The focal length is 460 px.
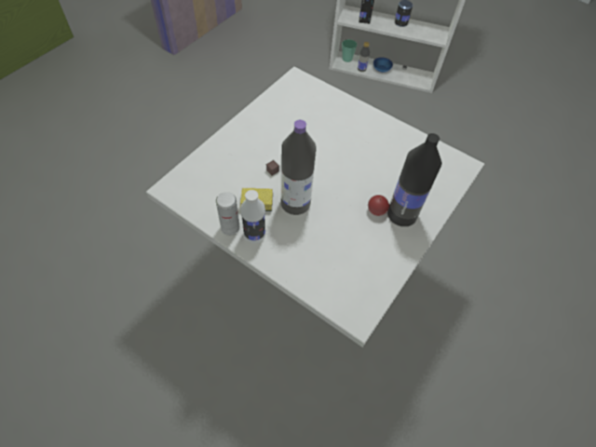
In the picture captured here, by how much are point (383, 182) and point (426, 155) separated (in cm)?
30.5

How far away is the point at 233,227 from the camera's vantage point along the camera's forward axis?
3.988ft

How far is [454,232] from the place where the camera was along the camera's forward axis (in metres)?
2.065

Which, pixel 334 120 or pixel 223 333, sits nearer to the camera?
pixel 334 120

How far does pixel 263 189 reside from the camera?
129.5 cm

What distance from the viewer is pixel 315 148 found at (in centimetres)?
111.4

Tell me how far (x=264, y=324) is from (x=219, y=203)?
79.3cm

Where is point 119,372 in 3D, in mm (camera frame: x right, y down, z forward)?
(-654, 545, 1672)

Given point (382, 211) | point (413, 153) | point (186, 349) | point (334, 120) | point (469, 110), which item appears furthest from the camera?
point (469, 110)

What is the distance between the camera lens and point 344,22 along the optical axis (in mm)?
2395

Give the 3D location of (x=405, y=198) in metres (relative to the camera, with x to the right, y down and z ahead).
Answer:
(0.280, -0.064, 1.186)

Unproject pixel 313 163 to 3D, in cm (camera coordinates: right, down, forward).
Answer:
(3.8, -15.0, 113.9)

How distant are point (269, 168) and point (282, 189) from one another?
0.144m

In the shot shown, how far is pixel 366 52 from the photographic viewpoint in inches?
99.42

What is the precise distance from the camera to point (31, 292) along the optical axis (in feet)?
5.997

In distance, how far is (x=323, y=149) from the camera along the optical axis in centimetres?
143.4

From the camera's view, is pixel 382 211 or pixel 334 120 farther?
pixel 334 120

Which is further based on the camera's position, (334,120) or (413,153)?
(334,120)

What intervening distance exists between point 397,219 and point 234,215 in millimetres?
450

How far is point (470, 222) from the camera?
210.0cm

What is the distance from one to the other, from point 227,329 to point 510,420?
1.086 meters

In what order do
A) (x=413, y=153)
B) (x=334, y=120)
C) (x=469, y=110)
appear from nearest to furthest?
(x=413, y=153)
(x=334, y=120)
(x=469, y=110)

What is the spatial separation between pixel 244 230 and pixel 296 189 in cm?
17.5
